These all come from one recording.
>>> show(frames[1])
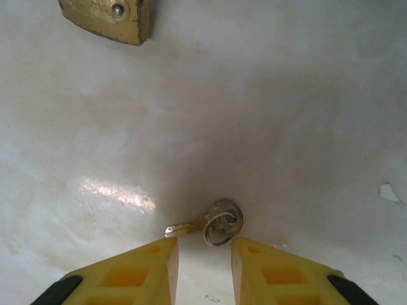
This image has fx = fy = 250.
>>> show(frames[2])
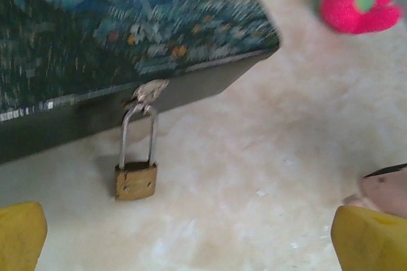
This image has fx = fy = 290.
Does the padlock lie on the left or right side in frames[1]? Left
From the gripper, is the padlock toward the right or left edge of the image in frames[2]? Left
